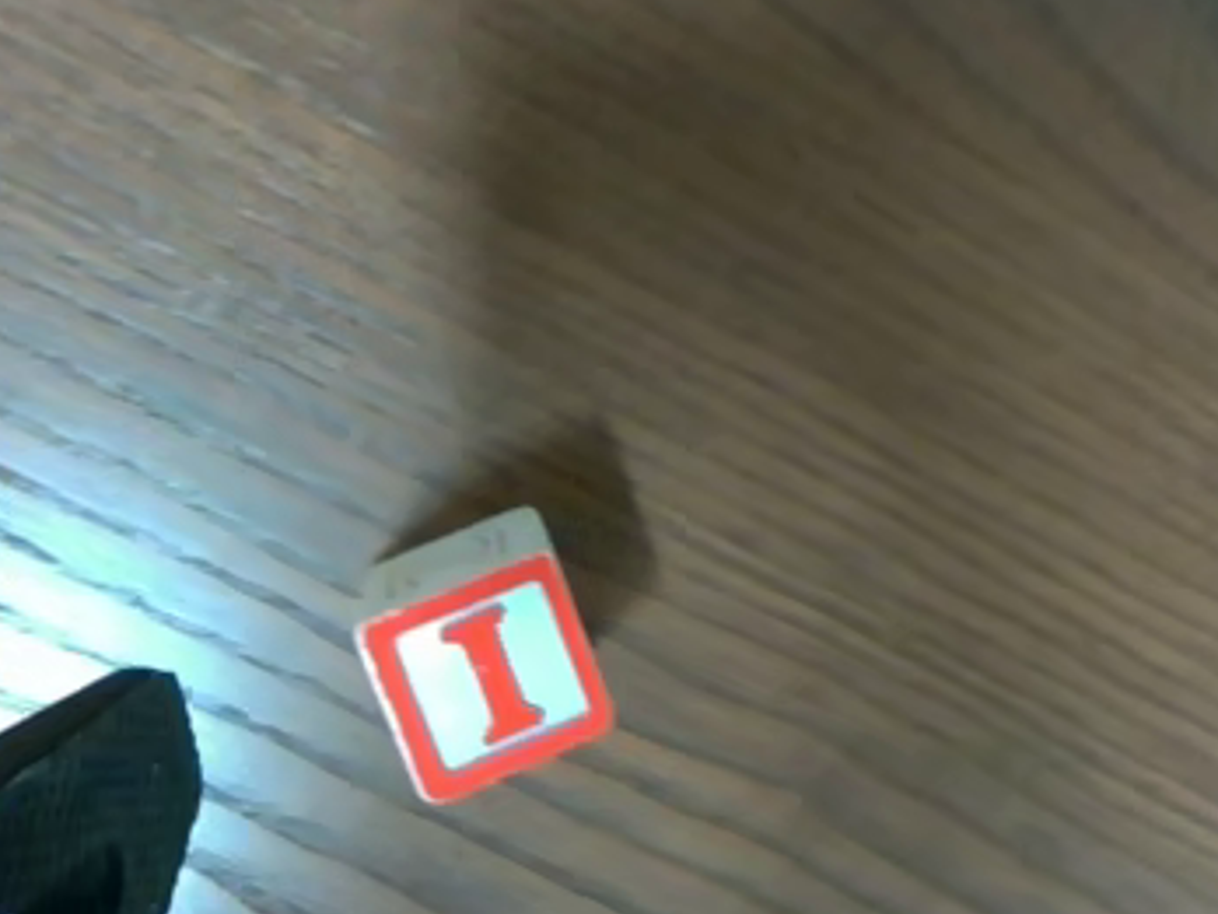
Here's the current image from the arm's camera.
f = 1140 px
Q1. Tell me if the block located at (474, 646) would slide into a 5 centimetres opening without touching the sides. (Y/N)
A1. Y

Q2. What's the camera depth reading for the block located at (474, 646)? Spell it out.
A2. sixteen centimetres

